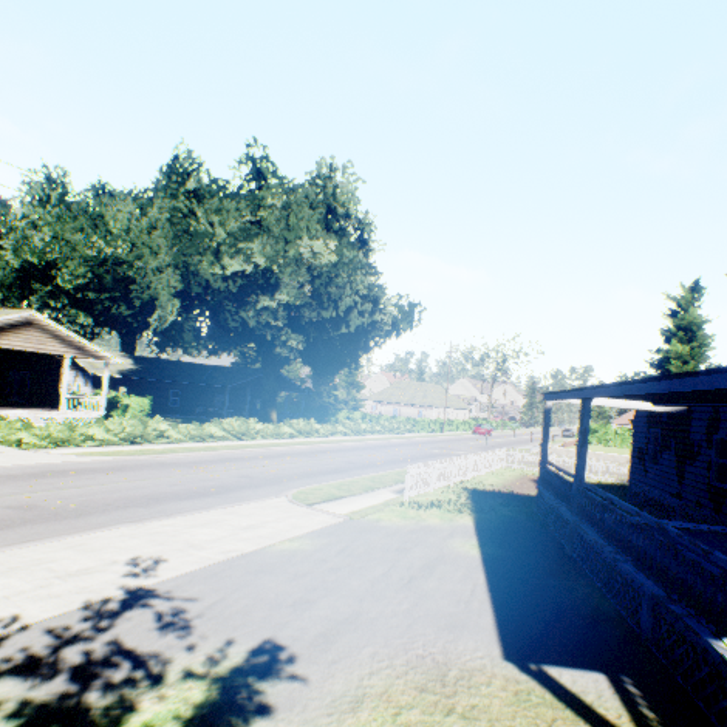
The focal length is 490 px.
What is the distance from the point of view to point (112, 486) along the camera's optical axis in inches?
652

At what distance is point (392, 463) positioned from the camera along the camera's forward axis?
28480mm

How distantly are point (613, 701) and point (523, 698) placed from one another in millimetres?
1194

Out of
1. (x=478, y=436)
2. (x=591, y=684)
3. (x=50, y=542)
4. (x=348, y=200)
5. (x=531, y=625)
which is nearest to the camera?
(x=591, y=684)

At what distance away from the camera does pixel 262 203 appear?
42.8m

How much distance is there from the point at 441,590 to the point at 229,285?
94.6ft

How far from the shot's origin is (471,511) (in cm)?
1652

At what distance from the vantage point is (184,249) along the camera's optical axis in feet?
111

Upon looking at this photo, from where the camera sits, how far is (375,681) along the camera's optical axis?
606 cm

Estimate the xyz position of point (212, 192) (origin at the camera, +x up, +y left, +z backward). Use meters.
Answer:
(12.01, 10.52, -37.51)

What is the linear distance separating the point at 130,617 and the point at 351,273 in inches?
1370

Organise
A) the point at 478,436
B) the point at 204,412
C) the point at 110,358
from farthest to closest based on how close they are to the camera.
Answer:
1. the point at 478,436
2. the point at 204,412
3. the point at 110,358

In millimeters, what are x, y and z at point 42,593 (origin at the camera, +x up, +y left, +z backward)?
(-3668, 5034, -8137)

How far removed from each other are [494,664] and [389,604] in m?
2.35

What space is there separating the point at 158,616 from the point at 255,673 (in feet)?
7.44

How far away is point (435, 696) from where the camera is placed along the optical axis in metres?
5.77

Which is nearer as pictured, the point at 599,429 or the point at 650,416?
the point at 650,416

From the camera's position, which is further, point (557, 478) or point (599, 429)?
point (599, 429)

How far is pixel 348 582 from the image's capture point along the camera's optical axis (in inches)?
370

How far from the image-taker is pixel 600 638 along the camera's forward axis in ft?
24.7

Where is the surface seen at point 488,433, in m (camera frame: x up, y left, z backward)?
(-10.03, -17.68, -67.65)

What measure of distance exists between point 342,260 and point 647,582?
108 ft

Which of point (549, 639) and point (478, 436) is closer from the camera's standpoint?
point (549, 639)
